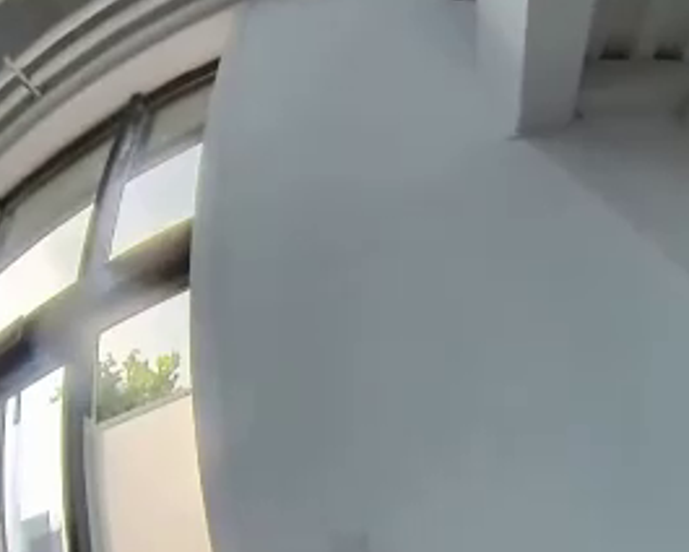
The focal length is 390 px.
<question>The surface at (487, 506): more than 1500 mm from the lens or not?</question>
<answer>No.</answer>
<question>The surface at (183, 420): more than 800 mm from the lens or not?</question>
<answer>Yes.</answer>
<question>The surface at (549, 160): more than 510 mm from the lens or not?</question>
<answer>Yes.</answer>
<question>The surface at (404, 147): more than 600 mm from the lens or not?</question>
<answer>Yes.</answer>
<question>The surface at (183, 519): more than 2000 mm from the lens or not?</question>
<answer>No.</answer>
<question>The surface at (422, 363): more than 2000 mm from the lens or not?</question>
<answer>No.</answer>
